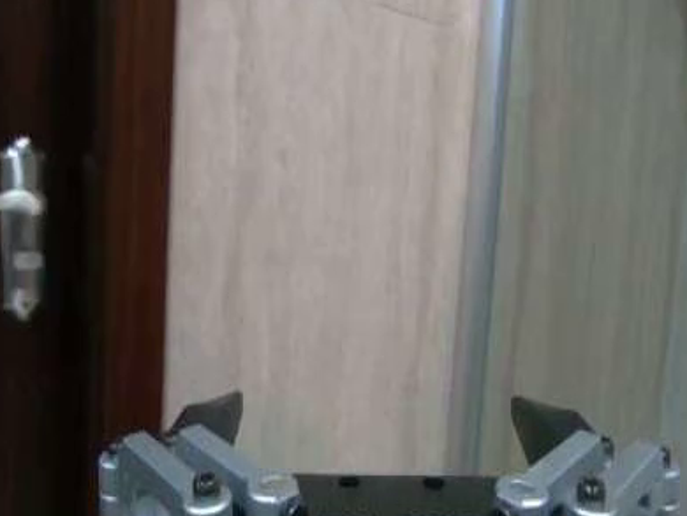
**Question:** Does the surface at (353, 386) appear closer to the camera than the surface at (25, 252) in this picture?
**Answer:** No

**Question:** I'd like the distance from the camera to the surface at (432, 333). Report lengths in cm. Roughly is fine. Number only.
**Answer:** 92

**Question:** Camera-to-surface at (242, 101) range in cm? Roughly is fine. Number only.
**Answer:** 69

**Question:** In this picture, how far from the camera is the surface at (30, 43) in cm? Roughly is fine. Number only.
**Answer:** 63

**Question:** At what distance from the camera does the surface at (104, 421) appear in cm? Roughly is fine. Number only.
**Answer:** 63

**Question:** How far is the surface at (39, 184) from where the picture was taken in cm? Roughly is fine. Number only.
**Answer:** 65

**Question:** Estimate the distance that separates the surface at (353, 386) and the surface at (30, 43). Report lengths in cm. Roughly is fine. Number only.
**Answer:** 52

